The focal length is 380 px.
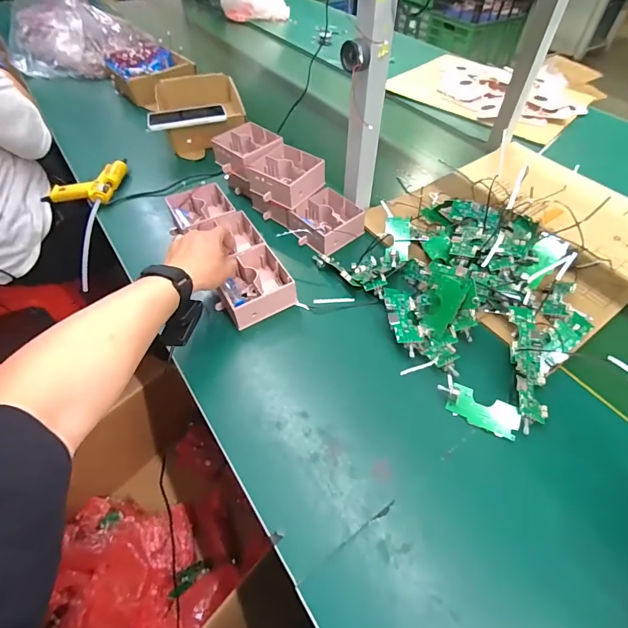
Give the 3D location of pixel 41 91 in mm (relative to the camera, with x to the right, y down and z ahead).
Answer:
(-814, -667, 1133)

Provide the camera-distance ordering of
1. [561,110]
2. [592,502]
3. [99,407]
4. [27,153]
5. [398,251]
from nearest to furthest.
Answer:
[99,407] → [592,502] → [398,251] → [27,153] → [561,110]

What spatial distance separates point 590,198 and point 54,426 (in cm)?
84.6

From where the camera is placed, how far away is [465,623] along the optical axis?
37.5 centimetres

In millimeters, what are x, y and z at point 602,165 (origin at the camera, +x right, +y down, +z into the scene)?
(922, -476, 1179)

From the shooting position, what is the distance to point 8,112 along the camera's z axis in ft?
2.396

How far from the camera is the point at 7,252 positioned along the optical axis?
868mm

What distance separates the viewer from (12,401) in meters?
0.282

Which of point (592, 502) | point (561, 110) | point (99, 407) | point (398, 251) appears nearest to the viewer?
point (99, 407)

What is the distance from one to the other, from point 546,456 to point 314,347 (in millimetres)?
326

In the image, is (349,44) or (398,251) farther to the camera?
(398,251)

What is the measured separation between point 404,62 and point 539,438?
4.395 feet

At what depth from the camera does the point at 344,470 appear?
1.512 ft

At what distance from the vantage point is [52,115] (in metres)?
1.153

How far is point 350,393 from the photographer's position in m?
0.534

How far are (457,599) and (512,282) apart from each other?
40.0cm

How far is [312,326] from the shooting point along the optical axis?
0.598 m

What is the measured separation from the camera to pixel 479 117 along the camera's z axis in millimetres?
980

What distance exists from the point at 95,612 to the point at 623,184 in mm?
1818

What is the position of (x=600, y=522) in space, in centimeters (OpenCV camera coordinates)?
(31.0, 22.5, 41.5)

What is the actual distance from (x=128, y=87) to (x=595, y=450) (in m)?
1.208

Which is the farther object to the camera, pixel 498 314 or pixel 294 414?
pixel 498 314

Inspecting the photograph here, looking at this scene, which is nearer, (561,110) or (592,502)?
(592,502)
